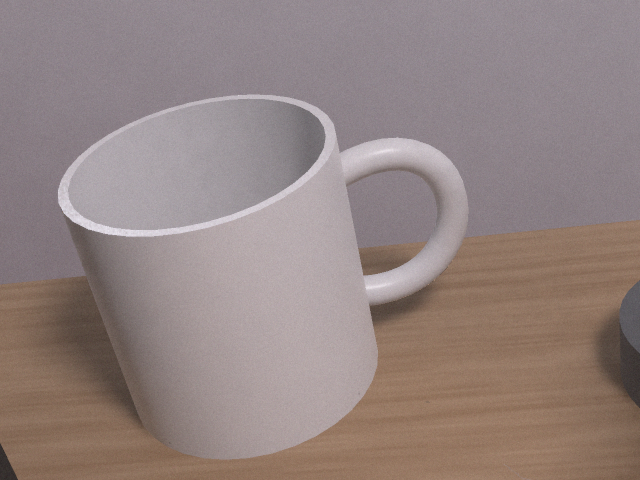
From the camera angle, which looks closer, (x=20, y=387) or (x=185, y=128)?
(x=185, y=128)

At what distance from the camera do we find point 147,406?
30.1cm

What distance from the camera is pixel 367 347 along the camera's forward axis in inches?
12.18

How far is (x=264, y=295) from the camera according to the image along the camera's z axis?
0.268 meters

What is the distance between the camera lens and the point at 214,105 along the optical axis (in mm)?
320

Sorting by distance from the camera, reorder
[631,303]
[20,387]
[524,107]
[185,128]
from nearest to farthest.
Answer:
1. [631,303]
2. [185,128]
3. [20,387]
4. [524,107]

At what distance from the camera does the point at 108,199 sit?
0.313 meters

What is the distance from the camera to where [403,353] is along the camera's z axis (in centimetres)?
32.3

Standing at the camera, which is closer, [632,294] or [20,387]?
[632,294]

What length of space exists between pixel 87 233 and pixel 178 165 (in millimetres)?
69

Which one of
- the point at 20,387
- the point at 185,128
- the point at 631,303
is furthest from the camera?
the point at 20,387

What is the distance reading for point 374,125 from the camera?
67.8cm

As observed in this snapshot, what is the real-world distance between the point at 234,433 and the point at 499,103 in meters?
0.424

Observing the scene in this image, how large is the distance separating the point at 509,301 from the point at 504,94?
0.347 meters

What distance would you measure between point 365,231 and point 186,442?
43.9cm

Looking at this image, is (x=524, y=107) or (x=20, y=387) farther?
(x=524, y=107)

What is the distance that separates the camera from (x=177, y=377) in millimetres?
282

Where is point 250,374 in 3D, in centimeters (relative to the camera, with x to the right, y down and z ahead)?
(-2.0, 3.8, 27.9)

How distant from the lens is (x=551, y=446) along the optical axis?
27.8 cm

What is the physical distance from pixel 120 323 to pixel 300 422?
6.0 centimetres

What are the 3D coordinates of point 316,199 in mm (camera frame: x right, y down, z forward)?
(-1, -11, 269)

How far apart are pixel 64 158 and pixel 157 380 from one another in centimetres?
46.0

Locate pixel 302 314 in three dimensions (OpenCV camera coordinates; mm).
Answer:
(-5, 21, 278)
